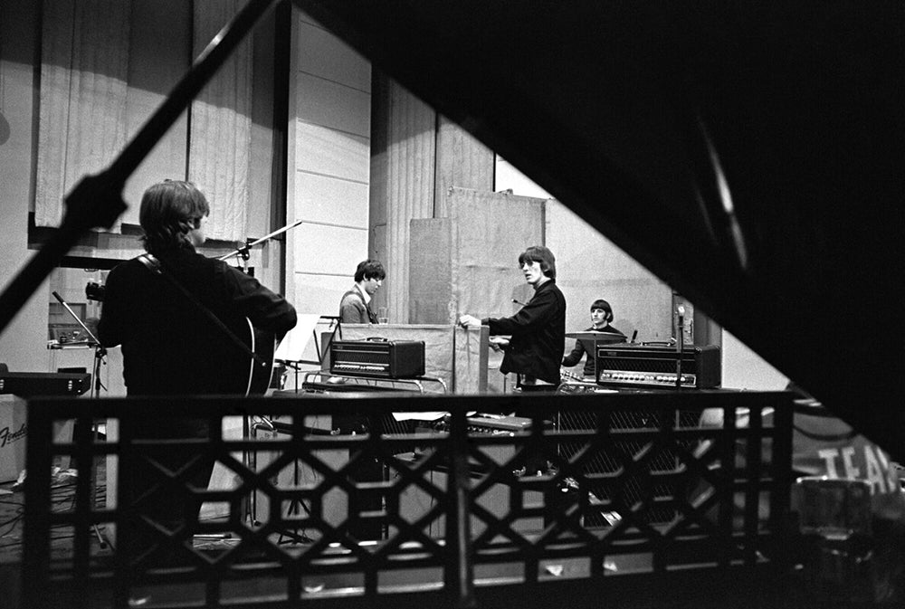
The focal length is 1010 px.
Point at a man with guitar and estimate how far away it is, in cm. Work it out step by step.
Position in the image: (185, 327)
Edges: (176, 522), (187, 183)
Apparent span = sqrt((187 - 176)**2 + (522 - 183)**2) = 339 px
True span ~ 136.1 cm
Distance = focal length * true span / apparent span = 1010 * 136.1 / 339 = 405.5 cm
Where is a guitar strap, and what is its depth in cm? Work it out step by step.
Position in the image: (197, 303)
Edges: (141, 254), (266, 365)
Apparent span = sqrt((266 - 141)**2 + (365 - 254)**2) = 167 px
True span ~ 66.3 cm
Distance = focal length * true span / apparent span = 1010 * 66.3 / 167 = 401.0 cm
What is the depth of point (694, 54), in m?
2.871
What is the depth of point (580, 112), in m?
2.885
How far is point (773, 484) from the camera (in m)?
2.848
